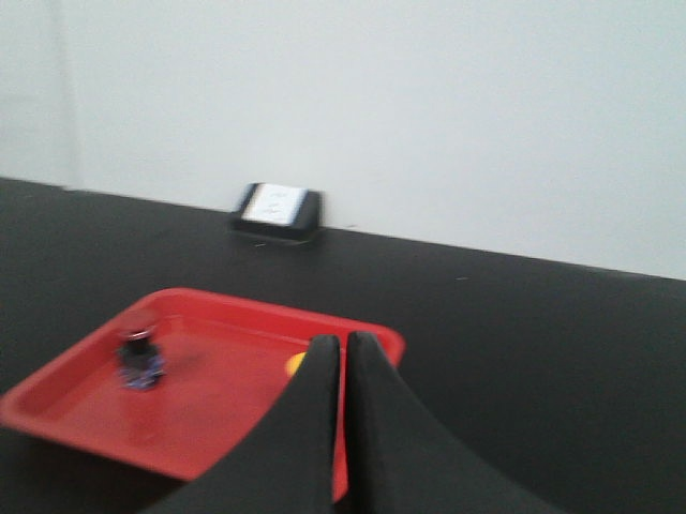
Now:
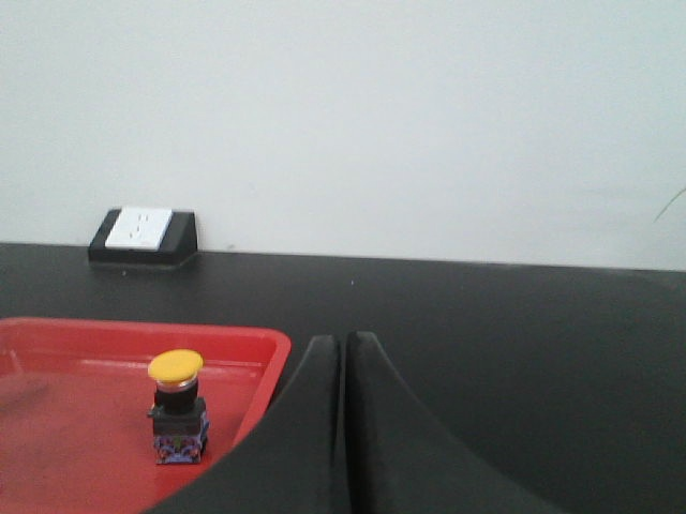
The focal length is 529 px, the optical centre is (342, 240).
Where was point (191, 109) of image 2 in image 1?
[326, 98]
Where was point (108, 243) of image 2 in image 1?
[248, 216]
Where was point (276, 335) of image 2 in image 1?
[390, 334]
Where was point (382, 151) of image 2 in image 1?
[507, 149]
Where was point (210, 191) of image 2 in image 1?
[337, 174]
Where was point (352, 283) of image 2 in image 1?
[463, 279]
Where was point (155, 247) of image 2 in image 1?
[287, 224]
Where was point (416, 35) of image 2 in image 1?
[558, 36]
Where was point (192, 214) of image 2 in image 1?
[319, 193]
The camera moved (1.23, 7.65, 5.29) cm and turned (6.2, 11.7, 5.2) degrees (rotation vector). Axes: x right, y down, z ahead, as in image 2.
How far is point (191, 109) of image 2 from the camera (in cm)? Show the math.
Match in image 1: (326, 98)
Lens distortion: small
Corrected for the turn = (326, 98) rotated by (-6.2, -11.7, -5.2) degrees = (207, 162)
Parallax in y = 162 - 109 = 53 px
Pixels from centre = 162 - 240 = -78 px
Depth = (focal length × move down - pixels from centre × move ahead) / parallax = (529 × 7.65 - (-78) × 5.29) / 53 = (4046.85 - (-412.62)) / 53 = 4459.47 / 53 = 84.1 cm
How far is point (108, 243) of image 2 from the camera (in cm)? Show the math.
Match in image 1: (248, 216)
Lens distortion: small
Corrected for the turn = (248, 216) rotated by (-6.2, -11.7, -5.2) degrees = (131, 288)
Parallax in y = 288 - 243 = 45 px
Pixels from centre = 288 - 240 = 48 px
Depth = (focal length × move down - pixels from centre × move ahead) / parallax = (529 × 7.65 - 48 × 5.29) / 45 = (4046.85 - 253.92) / 45 = 3792.93 / 45 = 84.3 cm
